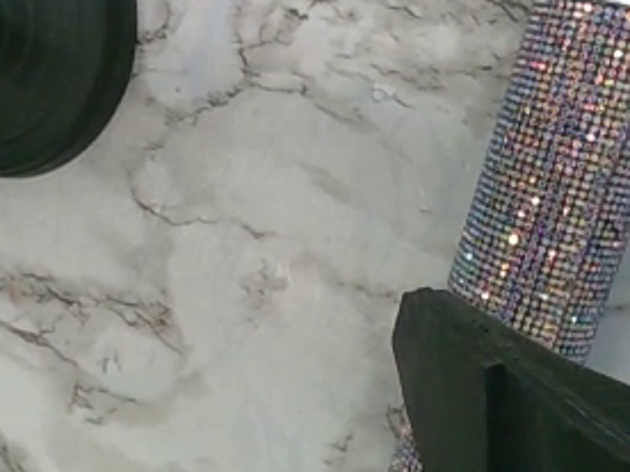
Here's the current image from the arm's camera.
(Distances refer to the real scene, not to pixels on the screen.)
- Please compute the straight-line distance between the point at [562, 256] and the point at [412, 318]. Reply in plain English.
- About 9.1 centimeters, straight-line.
- Please compute the straight-line distance between the point at [485, 422] and the point at [421, 229]. Reply in plain English.
- About 16.8 centimeters, straight-line.
- Please compute the straight-line distance between the point at [158, 277] and the point at [571, 400]. Reply in plain English.
- About 22.9 centimeters, straight-line.
- Can you tell if the point at [158, 277] is more than 20 centimeters away from the camera? True or false?
- True
- Find the depth of the point at [485, 422]. Reply in plain English.
- The depth is 11.2 centimeters.
- From where the camera stands, is the point at [562, 256] or the point at [421, 229] closer? Reply in plain English.
- I'd say the point at [562, 256].
- Give the depth of the point at [412, 318] relative to the camera. Reply in plain English.
- It's roughly 14.5 centimeters from the lens.
- Check if the point at [571, 400] is closer to camera than the point at [126, 438]. True or false?
- True
